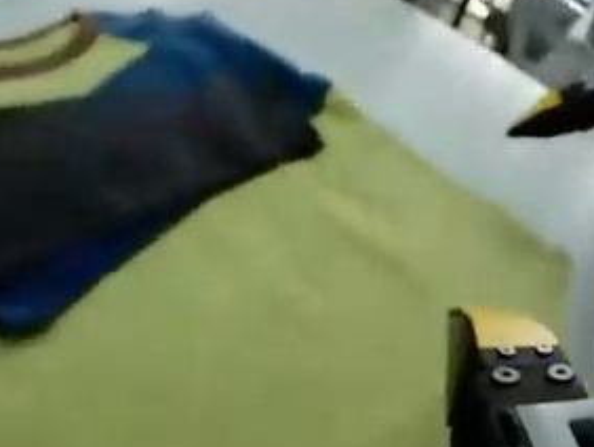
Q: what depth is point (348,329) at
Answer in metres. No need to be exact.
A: 0.21
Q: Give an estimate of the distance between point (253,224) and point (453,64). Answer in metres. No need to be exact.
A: 0.37
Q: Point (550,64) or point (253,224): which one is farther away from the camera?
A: point (550,64)
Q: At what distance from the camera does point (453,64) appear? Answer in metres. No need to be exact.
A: 0.48
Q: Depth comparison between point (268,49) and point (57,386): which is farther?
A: point (268,49)
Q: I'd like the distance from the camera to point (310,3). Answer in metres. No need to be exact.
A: 0.47
